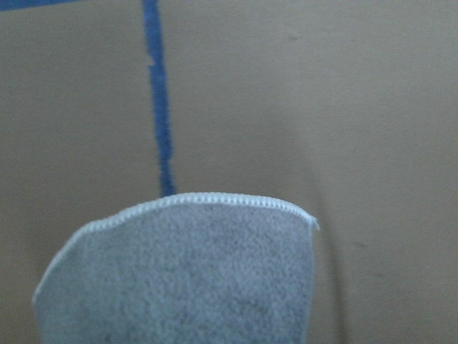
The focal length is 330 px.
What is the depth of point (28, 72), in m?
0.18
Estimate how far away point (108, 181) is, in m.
0.19
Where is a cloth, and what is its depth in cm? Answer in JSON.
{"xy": [140, 297], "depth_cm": 13.5}
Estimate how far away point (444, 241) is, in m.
0.20
